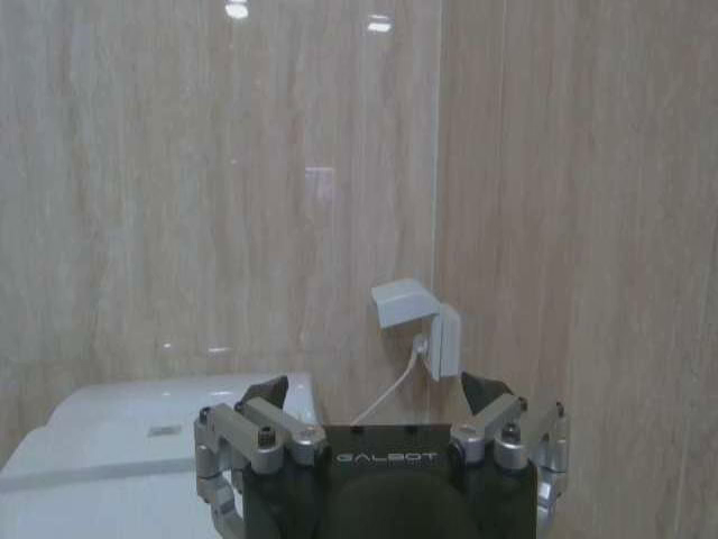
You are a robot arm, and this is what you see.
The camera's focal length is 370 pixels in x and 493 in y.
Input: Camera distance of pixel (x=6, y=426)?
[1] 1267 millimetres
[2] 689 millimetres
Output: [2]
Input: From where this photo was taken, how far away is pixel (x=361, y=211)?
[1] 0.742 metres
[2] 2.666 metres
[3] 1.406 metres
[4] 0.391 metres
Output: [1]
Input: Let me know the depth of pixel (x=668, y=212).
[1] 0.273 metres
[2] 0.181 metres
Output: [1]
